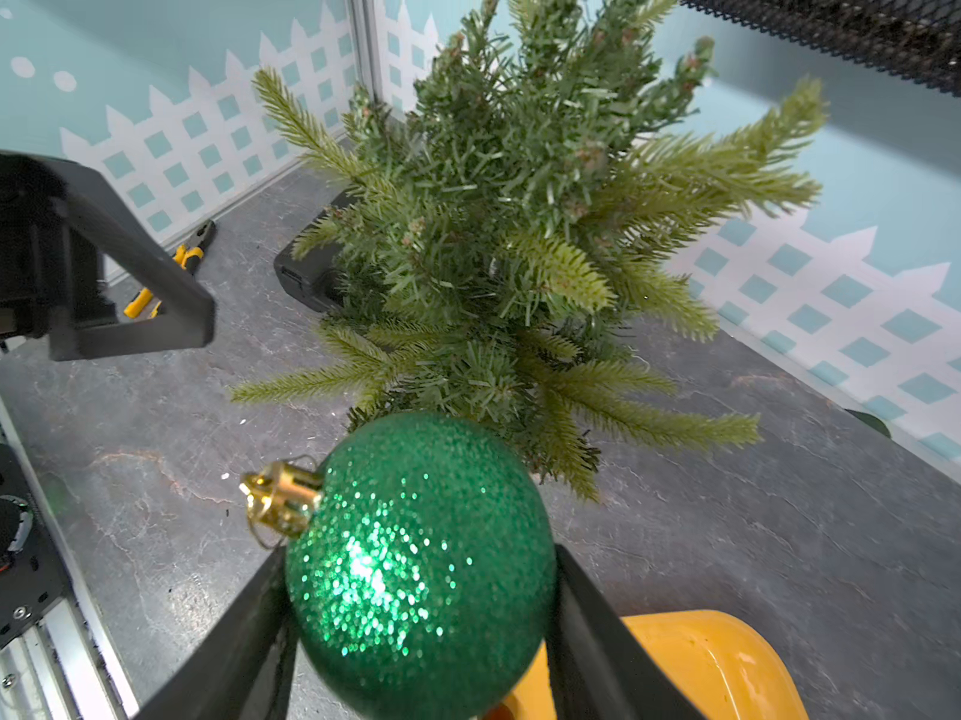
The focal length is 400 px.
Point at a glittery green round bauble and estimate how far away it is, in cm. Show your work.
Pixel: (421, 558)
Endpoints: (286, 566), (554, 566)
Size in the image = 554 - 286 = 268 px
True size ≈ 5.1 cm
Distance from the camera = focal length * true size / size in the image = 400 * 5.1 / 268 = 7.6 cm
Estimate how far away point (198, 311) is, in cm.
14.9
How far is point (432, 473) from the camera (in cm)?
7.7
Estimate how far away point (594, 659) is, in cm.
6.0
